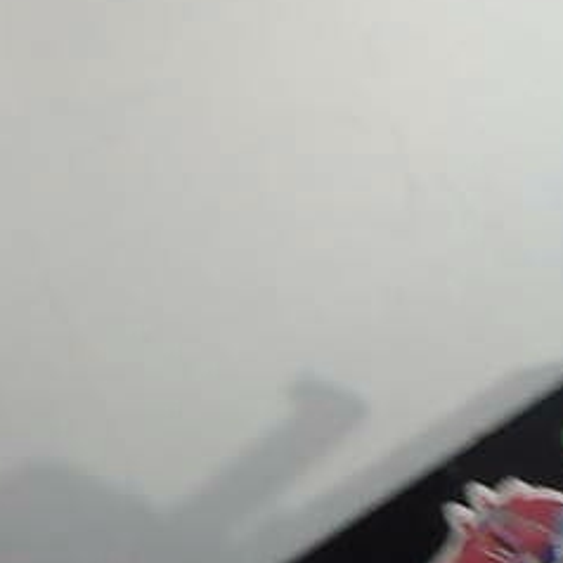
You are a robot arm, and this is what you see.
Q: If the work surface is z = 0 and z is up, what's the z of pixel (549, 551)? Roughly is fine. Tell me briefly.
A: Its height is 31 millimetres.
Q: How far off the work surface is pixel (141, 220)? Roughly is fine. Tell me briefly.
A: Its height is 0 millimetres.
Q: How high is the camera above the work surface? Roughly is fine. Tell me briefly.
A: It's 300 millimetres up.
